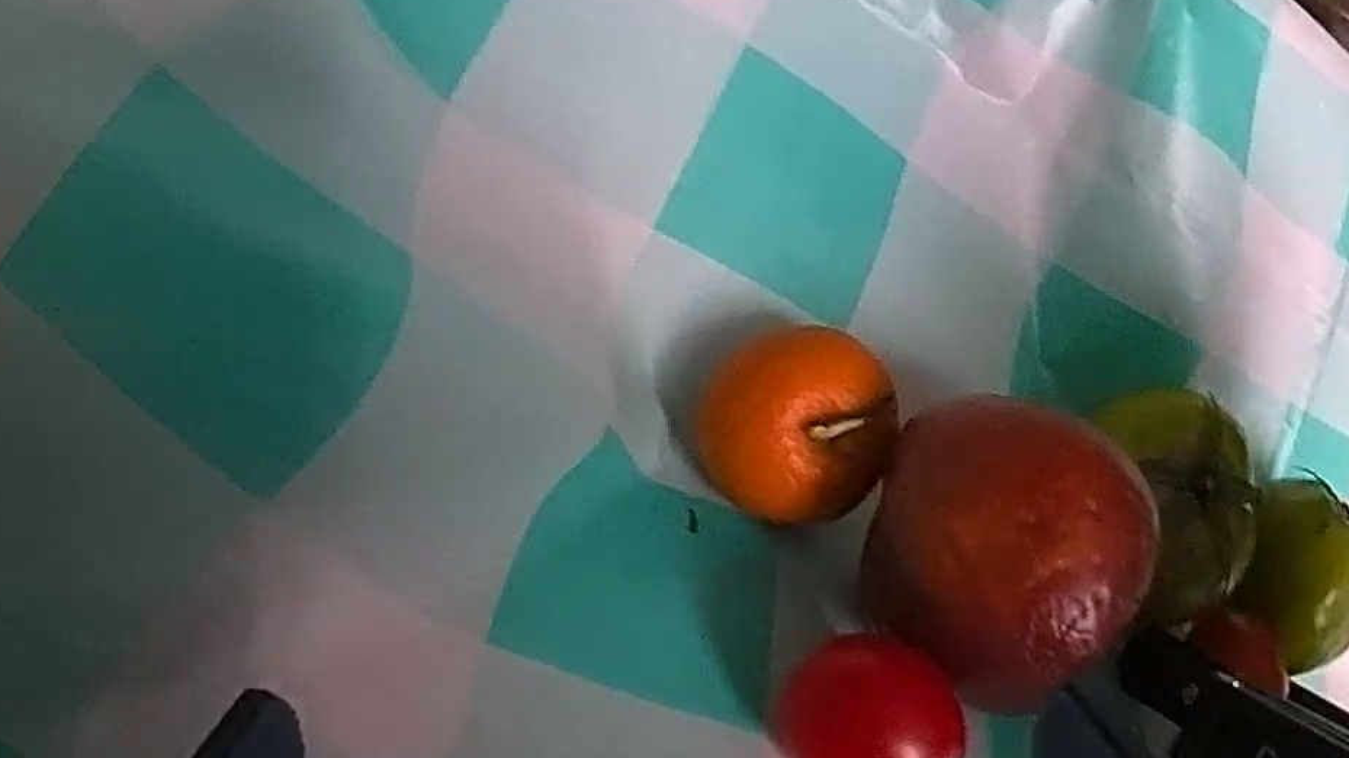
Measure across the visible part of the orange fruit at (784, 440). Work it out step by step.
Actual size ≈ 4.5 cm
Edge pixels: (734, 504), (861, 343)
Apparent size = sqrt((861 - 734)^2 + (504 - 343)^2) = 205 px
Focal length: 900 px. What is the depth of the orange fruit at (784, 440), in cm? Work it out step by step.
Distance from the camera = focal length * actual size / apparent size = 900 * 4.5 / 205 = 19.8 cm
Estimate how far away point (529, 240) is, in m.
0.196
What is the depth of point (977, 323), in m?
0.243
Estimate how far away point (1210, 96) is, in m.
0.222
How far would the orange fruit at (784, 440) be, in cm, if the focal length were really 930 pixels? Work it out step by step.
Distance from the camera = focal length * actual size / apparent size = 930 * 4.5 / 205 = 20.4 cm
